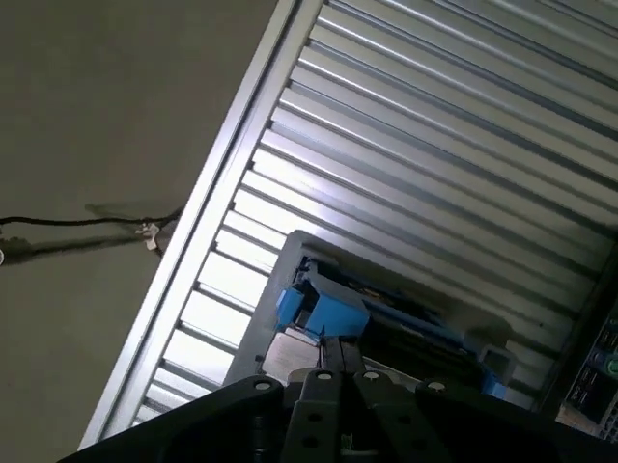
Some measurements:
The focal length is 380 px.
[request] Estimate how far from the lens the disk at [288, 356] is.
[1] 32.1 centimeters [2] 70.8 centimeters [3] 21.6 centimeters [4] 47.7 centimeters
[reply] [1] 32.1 centimeters
[request] what depth is point [111, 108] at
[1] 233.6 centimeters [2] 112.5 centimeters [3] 485.3 centimeters [4] 54.1 centimeters
[reply] [2] 112.5 centimeters
[request] am i right that point [508, 228] is further from camera than point [26, 194]
[1] No [2] Yes
[reply] [1] No
